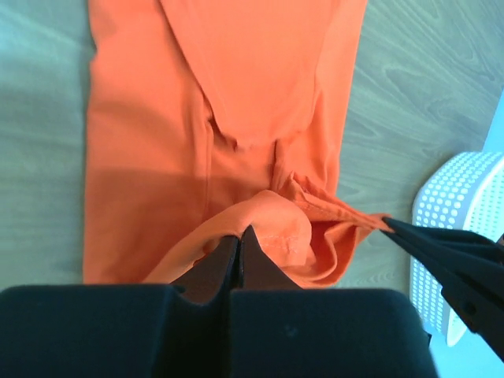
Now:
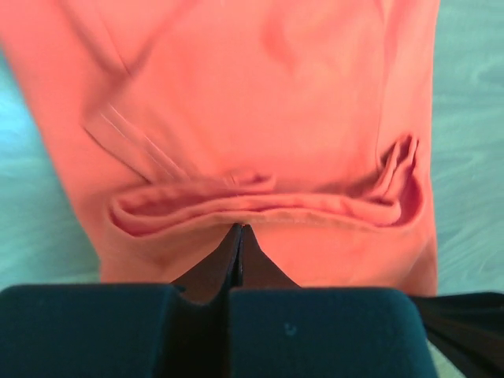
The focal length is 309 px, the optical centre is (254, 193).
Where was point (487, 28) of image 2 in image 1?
[395, 39]
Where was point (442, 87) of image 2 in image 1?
[363, 62]
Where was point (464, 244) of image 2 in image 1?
[358, 207]
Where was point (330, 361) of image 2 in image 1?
on the gripper
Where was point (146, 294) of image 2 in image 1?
on the gripper
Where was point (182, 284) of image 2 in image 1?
on the gripper
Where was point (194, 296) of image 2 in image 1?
on the gripper
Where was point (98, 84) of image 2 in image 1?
out of view
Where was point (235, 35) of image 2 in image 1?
out of view
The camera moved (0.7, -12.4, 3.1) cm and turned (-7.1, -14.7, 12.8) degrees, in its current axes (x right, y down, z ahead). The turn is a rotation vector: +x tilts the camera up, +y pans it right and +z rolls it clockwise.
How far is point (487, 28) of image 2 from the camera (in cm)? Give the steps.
In image 1: (395, 39)
Lens distortion: small
With the camera's turn undone = (395, 39) rotated by (7.1, 14.7, -12.8) degrees = (469, -89)
Shift in y = -89 - 28 = -117 px
Pixels from centre = -89 - 193 = -282 px
Depth = (focal length × move down - pixels from centre × move ahead) / shift = (309 × (-12.4) - (-282) × 3.1) / (-117) = (-3831.6 - (-874.2)) / (-117) = -2957.4 / (-117) = 25.3 cm
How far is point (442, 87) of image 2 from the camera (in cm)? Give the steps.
In image 1: (363, 62)
Lens distortion: small
With the camera's turn undone = (363, 62) rotated by (7.1, 14.7, -12.8) degrees = (430, -43)
Shift in y = -43 - 87 = -130 px
Pixels from centre = -43 - 193 = -236 px
Depth = (focal length × move down - pixels from centre × move ahead) / shift = (309 × (-12.4) - (-236) × 3.1) / (-130) = (-3831.6 - (-731.6)) / (-130) = -3100 / (-130) = 23.8 cm
